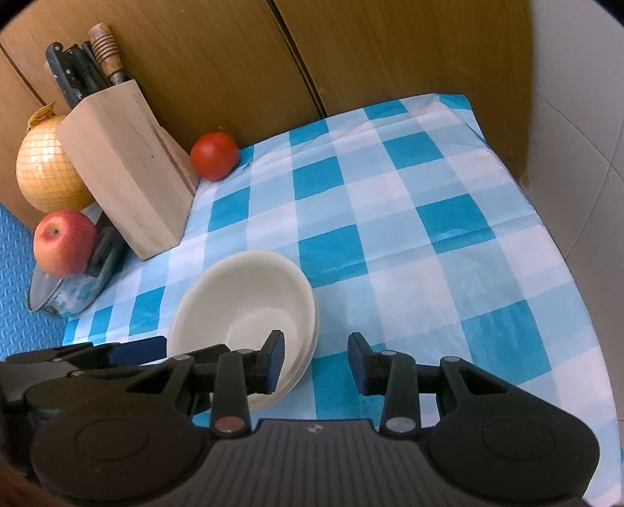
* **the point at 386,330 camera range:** 199 millimeters
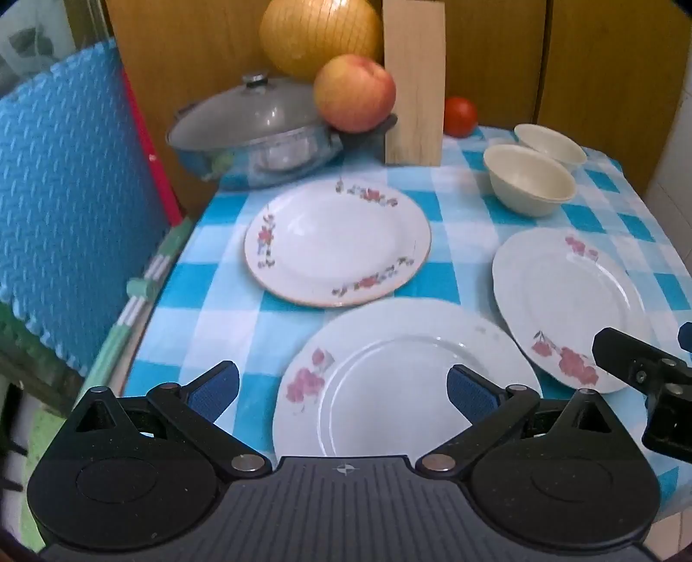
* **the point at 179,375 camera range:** 236 millimeters
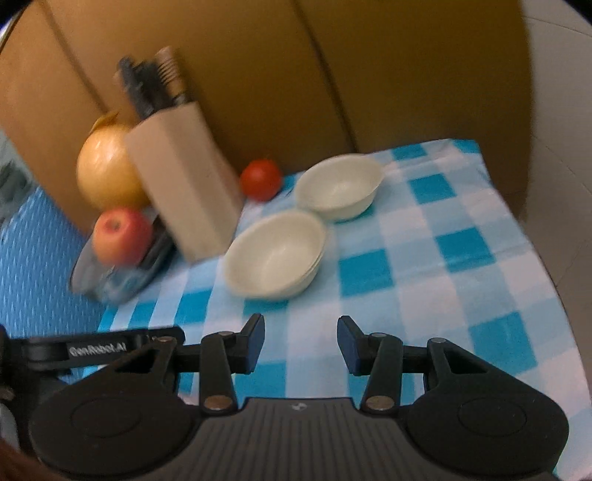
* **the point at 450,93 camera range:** 332 millimeters
